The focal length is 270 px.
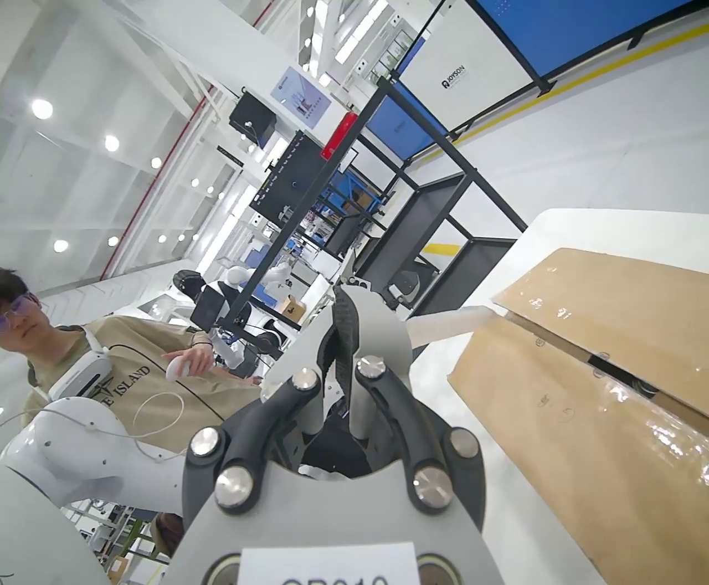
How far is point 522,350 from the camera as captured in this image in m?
0.300

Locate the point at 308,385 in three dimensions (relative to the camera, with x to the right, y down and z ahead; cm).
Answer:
(-1.2, 2.9, 8.0)

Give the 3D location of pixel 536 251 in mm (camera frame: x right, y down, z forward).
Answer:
(420, -83, 589)

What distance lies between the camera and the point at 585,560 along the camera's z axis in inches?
10.47

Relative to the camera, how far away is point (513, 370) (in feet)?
0.987

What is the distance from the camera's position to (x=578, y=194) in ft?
4.077

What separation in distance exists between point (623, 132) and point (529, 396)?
67.34 inches

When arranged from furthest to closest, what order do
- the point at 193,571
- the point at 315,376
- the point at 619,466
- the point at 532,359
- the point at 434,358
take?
the point at 434,358 → the point at 532,359 → the point at 619,466 → the point at 315,376 → the point at 193,571

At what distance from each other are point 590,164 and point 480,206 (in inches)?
25.86

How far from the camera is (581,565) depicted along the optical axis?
0.266m

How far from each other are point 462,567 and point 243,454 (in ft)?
0.164

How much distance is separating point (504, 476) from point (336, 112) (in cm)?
411.6

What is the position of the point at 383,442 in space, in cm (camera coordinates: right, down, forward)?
(0.9, 4.4, 7.5)

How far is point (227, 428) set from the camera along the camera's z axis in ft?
0.241

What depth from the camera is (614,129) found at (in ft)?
4.054

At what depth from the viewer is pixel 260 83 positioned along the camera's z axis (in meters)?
3.240

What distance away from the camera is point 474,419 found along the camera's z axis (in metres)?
0.501

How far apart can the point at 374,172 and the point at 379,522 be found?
13.651 feet

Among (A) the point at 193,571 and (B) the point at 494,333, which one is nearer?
(A) the point at 193,571

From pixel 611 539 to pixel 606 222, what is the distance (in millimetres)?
527

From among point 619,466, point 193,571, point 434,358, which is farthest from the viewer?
point 434,358

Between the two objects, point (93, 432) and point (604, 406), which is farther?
point (93, 432)

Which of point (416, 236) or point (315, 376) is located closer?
point (315, 376)
